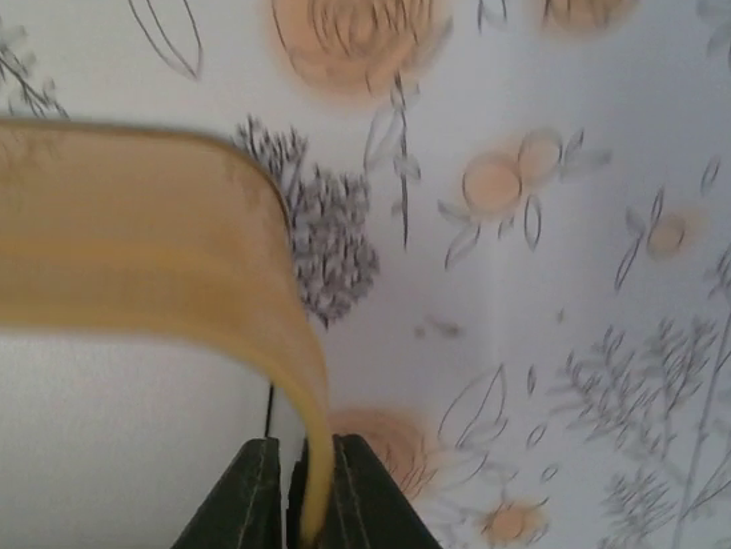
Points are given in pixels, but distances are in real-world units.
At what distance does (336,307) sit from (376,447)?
4.3cm

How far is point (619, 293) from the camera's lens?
0.133 metres

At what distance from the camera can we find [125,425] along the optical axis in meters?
0.134

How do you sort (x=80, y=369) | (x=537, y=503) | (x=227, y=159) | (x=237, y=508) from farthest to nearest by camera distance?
(x=537, y=503), (x=80, y=369), (x=227, y=159), (x=237, y=508)

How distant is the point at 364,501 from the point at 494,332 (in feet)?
0.228

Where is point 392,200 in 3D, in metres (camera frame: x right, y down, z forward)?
(0.005, -0.014, 0.109)

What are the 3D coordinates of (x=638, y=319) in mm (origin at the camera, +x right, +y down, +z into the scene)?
(61, 10, 138)

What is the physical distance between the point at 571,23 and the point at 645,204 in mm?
42

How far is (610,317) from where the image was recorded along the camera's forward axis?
0.136 m

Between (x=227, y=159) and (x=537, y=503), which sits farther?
(x=537, y=503)

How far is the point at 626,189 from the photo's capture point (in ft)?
0.394

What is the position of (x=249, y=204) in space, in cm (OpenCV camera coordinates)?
(-1.9, -1.2, 9.4)

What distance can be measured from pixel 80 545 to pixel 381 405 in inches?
3.68

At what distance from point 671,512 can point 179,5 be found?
18.6 centimetres

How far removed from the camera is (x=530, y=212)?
0.386 feet

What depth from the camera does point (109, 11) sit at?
0.083 meters

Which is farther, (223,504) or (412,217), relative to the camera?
(412,217)

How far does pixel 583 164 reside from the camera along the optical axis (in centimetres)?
11.5

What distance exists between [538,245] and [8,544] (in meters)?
0.155

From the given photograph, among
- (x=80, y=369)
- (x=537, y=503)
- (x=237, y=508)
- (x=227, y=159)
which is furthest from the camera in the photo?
(x=537, y=503)

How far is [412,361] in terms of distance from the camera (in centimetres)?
13.0

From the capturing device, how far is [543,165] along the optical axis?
11.3 cm
